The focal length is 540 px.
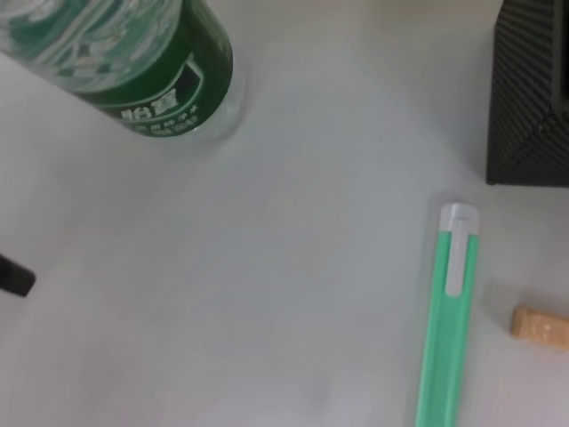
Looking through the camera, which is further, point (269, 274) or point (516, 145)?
point (269, 274)

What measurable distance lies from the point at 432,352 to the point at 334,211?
2.77 inches

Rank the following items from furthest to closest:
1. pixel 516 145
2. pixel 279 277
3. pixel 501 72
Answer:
pixel 279 277
pixel 501 72
pixel 516 145

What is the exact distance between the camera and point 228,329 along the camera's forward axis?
23.7 centimetres

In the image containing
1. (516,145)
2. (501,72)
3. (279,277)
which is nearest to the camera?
(516,145)

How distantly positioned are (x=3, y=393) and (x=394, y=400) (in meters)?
0.18

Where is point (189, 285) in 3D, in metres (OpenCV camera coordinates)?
(-0.046, 0.032, 0.244)

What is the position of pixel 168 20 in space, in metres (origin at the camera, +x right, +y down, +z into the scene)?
(-0.038, -0.060, 0.168)

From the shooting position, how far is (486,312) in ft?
0.71

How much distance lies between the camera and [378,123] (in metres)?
0.24

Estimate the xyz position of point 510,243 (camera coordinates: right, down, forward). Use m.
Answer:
(0.089, 0.012, 0.220)

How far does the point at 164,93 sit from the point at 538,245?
6.14 inches

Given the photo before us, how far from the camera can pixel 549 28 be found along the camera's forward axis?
0.14m

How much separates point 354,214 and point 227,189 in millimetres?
59

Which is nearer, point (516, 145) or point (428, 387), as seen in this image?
point (516, 145)

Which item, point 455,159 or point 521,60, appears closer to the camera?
point 521,60

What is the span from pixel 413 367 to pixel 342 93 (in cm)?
12.2

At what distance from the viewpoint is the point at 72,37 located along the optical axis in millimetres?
147

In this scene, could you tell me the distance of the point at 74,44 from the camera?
5.87 inches

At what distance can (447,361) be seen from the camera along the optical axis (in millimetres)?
212

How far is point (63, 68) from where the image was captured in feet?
0.52

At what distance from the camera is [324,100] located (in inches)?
9.61

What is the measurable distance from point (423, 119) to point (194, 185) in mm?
107
